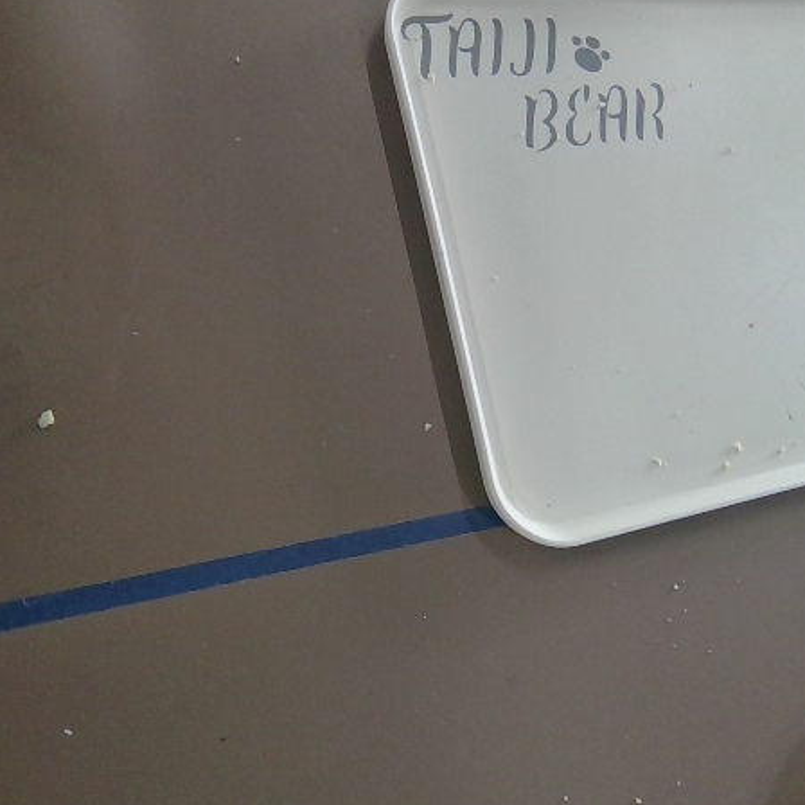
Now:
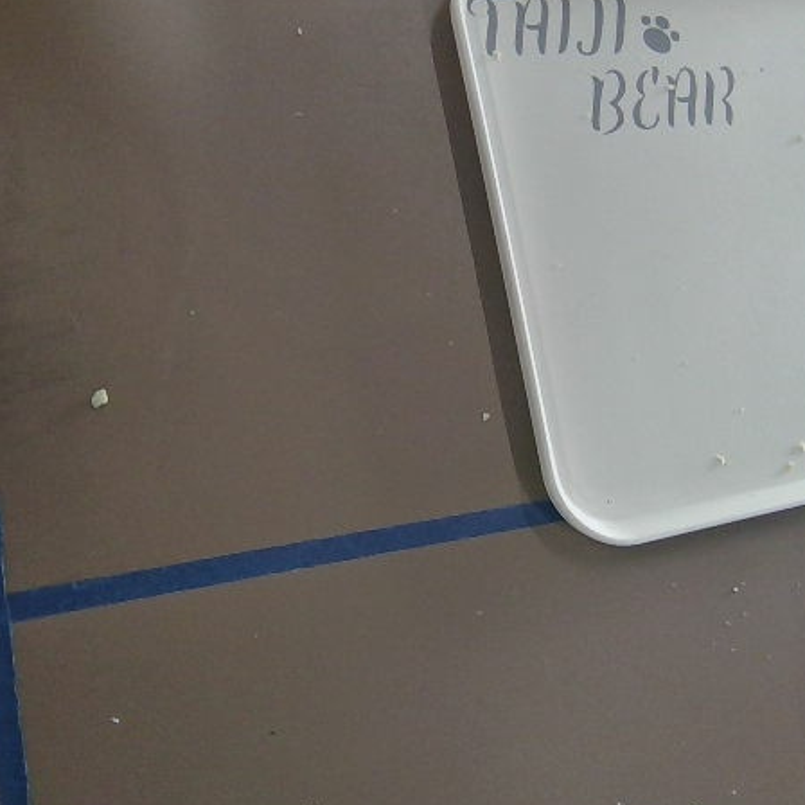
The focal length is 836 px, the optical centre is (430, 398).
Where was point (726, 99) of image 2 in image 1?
[657, 115]
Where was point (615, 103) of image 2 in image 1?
[548, 121]
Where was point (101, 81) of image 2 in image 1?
[43, 112]
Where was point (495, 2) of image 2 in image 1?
[428, 27]
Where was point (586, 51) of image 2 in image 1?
[519, 71]
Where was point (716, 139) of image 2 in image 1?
[647, 153]
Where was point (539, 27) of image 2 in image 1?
[473, 50]
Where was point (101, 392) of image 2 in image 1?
[47, 413]
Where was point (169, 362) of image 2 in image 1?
[114, 382]
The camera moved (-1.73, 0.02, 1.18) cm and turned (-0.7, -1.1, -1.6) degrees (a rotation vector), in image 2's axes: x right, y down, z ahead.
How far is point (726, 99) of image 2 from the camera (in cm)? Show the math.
Match in image 1: (657, 115)
Lens distortion: small
Corrected for the turn = (657, 115) rotated by (0.7, 1.1, 1.6) degrees = (683, 109)
Shift in x = 683 − 726 = -43 px
Pixels from centre = 683 − 430 = 253 px
Depth = (focal length × move right − pixels from centre × move ahead) ÷ shift = (836 × (-1.73) − 253 × 1.18) ÷ (-43) = (-1446.28 − 298.54) ÷ (-43) = -1744.82 ÷ (-43) = 40.6 cm
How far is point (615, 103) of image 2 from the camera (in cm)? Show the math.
Match in image 1: (548, 121)
Lens distortion: small
Corrected for the turn = (548, 121) rotated by (0.7, 1.1, 1.6) degrees = (573, 112)
Shift in x = 573 − 615 = -42 px
Pixels from centre = 573 − 430 = 143 px
Depth = (focal length × move right − pixels from centre × move ahead) ÷ shift = (836 × (-1.73) − 143 × 1.18) ÷ (-42) = (-1446.28 − 168.74) ÷ (-42) = -1615.02 ÷ (-42) = 38.5 cm
